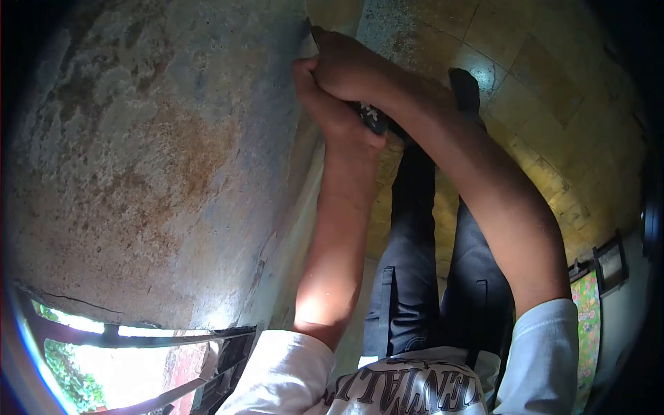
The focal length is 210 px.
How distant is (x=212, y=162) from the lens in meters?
0.15

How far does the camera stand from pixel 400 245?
511mm

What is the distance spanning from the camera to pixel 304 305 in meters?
0.26

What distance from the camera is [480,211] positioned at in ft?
0.49

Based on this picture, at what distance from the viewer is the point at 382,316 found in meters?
0.42

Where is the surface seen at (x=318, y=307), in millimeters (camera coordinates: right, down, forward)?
(-18, 125, 251)

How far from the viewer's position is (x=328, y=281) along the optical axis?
242 millimetres

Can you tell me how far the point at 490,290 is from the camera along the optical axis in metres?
0.31

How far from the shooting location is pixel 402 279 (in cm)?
46.3

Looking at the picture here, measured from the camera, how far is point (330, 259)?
0.769 feet

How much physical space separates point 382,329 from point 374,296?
9.3 centimetres

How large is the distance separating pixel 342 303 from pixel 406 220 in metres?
0.36

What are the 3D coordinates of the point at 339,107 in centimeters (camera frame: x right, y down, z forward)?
(0.7, -9.5, 18.3)

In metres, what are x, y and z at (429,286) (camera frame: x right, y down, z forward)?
(0.235, 0.188, 0.454)

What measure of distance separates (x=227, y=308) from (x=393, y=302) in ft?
1.13
